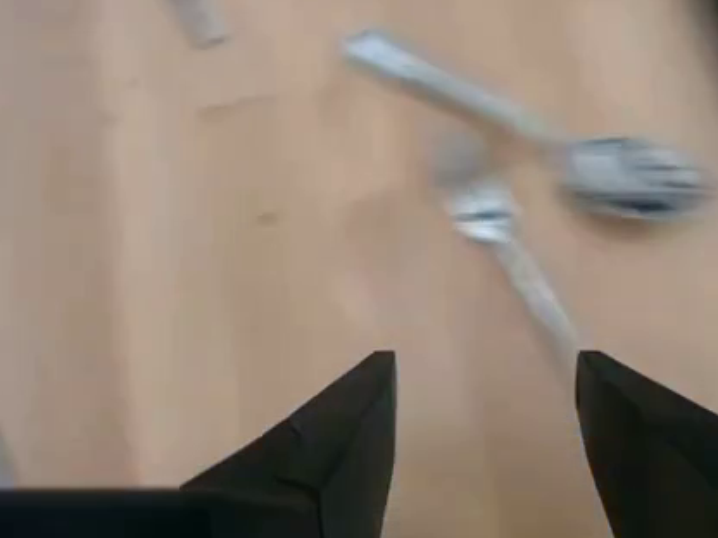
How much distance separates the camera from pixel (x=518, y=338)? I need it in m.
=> about 0.233 metres
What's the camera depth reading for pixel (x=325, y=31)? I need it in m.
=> about 0.293 metres
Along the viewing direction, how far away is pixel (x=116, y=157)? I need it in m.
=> about 0.286 metres
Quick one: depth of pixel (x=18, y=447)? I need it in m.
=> about 0.249 metres
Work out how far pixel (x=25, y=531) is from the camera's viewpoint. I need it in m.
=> about 0.037 metres
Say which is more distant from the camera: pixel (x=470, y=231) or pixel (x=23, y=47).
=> pixel (x=23, y=47)
